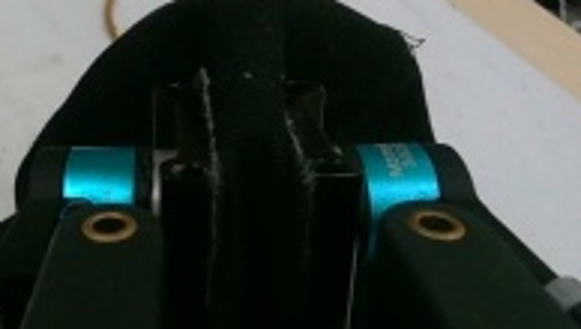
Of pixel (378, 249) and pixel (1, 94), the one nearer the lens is pixel (378, 249).
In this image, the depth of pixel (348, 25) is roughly 0.13 meters.
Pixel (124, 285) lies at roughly 0.06 meters from the camera.
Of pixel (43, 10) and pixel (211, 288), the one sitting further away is pixel (43, 10).
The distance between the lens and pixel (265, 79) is 0.10 meters.
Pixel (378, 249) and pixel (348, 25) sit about 0.06 meters from each other.
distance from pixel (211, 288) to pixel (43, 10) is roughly 0.43 meters
